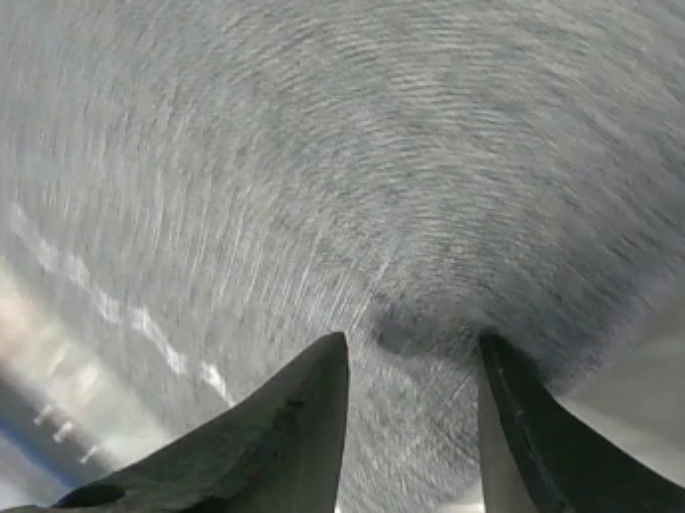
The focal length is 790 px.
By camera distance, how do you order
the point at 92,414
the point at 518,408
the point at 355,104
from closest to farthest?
1. the point at 518,408
2. the point at 355,104
3. the point at 92,414

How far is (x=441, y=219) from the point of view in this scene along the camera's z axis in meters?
0.134

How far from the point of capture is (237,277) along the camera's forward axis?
7.31 inches

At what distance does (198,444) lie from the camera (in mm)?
95

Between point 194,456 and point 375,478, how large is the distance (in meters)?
0.125

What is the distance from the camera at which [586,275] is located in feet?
0.403

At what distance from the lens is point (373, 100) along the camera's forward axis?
12.6 centimetres

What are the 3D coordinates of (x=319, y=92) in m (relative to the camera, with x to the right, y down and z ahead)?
(-0.004, -0.027, 0.132)

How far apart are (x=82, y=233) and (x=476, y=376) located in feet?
0.395

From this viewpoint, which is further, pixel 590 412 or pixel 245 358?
pixel 245 358

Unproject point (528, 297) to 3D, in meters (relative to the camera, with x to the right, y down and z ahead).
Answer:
(0.032, 0.007, 0.133)

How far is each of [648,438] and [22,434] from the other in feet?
1.035

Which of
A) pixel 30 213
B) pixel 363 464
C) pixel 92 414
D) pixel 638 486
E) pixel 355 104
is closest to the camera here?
pixel 638 486

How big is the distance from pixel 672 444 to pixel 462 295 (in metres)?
0.047

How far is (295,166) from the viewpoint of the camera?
0.488ft

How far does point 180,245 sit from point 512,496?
0.121 m

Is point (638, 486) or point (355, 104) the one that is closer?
point (638, 486)

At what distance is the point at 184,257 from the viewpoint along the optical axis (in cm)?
19.5

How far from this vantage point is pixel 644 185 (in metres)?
0.107

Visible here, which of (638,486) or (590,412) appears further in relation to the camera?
(590,412)

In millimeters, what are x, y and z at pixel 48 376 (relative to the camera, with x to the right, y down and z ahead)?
(-110, 46, 311)

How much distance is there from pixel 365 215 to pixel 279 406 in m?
0.049

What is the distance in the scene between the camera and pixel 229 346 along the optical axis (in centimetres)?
21.0
